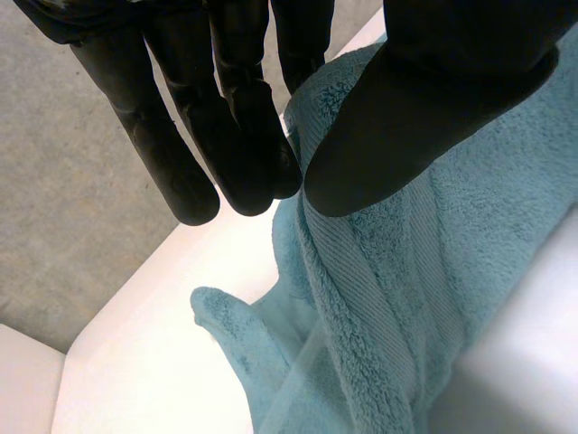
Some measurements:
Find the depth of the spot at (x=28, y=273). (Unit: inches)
approximately 25.7 in

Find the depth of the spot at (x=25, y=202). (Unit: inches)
approximately 24.7 in

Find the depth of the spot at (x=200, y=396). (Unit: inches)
approximately 13.4 in

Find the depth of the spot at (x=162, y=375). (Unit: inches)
approximately 16.1 in

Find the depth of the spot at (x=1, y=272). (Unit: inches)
approximately 25.0 in

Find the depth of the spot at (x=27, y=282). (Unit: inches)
approximately 25.8 in

